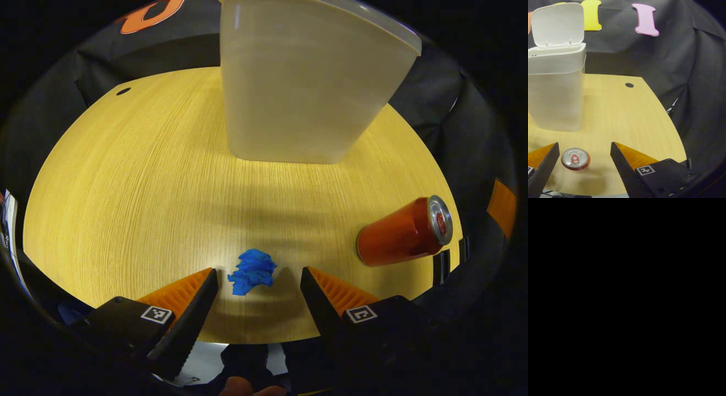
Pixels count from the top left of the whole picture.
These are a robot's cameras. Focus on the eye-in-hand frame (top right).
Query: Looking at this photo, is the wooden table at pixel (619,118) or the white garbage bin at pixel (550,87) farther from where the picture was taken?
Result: The wooden table is more distant.
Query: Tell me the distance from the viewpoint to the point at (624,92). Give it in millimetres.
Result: Depth: 596 mm.
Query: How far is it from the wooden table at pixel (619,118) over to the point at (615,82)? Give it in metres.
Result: About 0.303 m apart.
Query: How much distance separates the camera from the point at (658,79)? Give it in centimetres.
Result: Estimated at 79.4 cm.
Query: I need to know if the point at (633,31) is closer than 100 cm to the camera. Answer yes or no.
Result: Yes
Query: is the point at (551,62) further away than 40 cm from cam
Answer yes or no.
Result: No
